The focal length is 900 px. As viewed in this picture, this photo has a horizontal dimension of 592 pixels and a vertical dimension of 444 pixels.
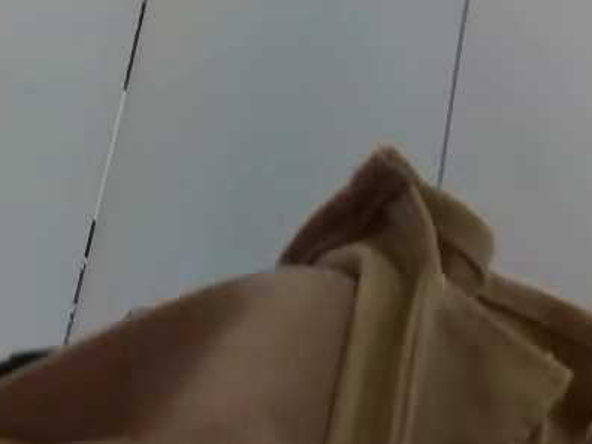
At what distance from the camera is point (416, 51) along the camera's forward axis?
68.0 centimetres

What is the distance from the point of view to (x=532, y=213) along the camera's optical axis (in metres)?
0.60

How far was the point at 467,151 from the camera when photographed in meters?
0.64

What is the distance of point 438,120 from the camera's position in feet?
2.15

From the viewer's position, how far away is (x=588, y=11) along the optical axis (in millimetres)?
609

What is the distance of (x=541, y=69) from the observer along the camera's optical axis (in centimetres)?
62.1

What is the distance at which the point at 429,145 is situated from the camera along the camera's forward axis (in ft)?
2.15

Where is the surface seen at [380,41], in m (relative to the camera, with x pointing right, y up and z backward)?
(0.066, 0.141, -0.699)

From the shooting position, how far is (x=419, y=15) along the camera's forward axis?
68.5cm

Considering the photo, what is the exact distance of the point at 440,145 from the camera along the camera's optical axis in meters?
0.65

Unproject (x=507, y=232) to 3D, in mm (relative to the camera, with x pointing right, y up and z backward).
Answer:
(142, -7, -612)
